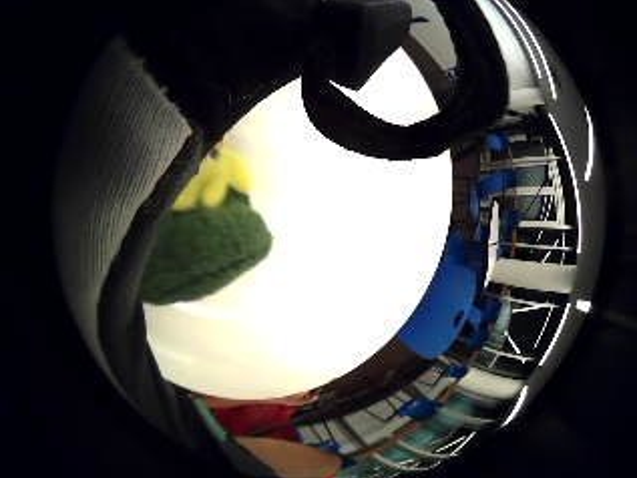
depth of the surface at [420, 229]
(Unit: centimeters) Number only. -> 28.4
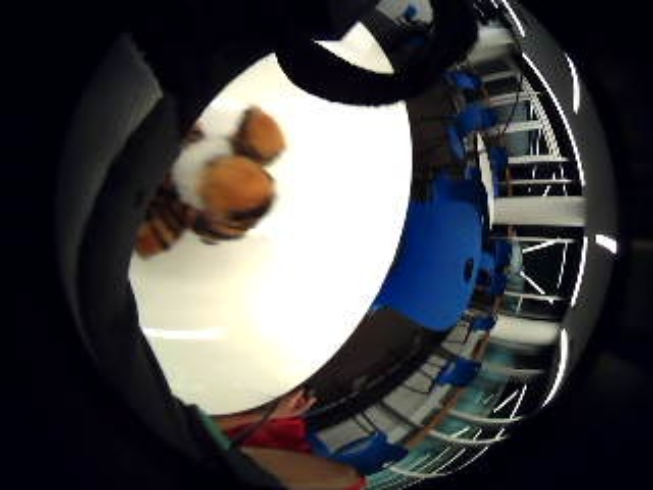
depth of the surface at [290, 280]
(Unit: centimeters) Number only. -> 15.6
